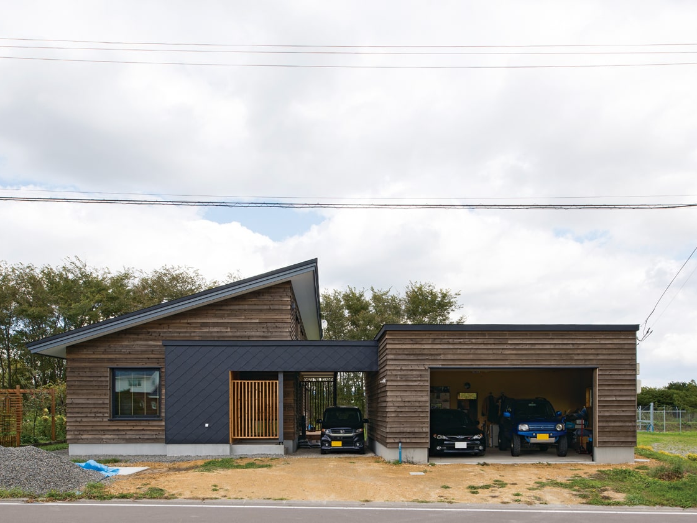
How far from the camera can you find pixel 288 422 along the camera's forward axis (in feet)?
65.7

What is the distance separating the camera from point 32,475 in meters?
12.7

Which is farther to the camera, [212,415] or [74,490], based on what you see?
[212,415]

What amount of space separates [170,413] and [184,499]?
7.57 meters

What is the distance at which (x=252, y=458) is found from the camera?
1778 centimetres

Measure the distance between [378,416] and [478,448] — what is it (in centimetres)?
298

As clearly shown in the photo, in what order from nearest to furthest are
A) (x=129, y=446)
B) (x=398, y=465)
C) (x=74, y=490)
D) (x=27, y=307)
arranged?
(x=74, y=490) → (x=398, y=465) → (x=129, y=446) → (x=27, y=307)

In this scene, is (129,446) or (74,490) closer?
(74,490)

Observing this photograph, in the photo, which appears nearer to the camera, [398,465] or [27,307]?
[398,465]

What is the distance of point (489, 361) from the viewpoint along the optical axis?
1733cm

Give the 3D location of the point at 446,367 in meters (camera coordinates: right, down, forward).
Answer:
(2.58, 2.78, 17.28)

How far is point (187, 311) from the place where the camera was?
66.8 feet

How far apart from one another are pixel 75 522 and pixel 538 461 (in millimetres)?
12027

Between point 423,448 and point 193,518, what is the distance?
842 cm

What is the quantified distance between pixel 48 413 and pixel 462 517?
22.0 meters

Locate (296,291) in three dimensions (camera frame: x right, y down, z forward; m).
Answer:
(-1.77, 1.03, 22.66)

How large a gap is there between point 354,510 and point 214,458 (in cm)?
838

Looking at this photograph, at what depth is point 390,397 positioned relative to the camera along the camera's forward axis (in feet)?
56.2

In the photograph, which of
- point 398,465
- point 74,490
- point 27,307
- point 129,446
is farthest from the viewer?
point 27,307

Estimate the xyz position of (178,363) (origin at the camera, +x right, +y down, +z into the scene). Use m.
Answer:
(-4.87, 2.93, 18.96)

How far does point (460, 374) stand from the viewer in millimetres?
23718

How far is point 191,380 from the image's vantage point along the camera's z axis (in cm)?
1898

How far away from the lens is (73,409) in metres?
19.7
